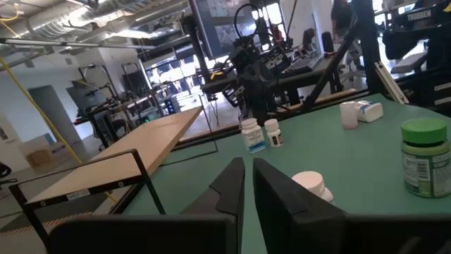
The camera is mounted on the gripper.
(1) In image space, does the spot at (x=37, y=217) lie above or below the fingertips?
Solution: below
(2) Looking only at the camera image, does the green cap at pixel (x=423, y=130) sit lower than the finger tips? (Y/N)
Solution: N
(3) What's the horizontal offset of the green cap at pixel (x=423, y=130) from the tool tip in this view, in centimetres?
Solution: right 23.3
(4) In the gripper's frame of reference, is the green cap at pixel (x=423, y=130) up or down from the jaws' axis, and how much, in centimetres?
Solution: down 4.2
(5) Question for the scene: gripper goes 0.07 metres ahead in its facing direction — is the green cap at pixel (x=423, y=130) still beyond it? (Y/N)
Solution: Y
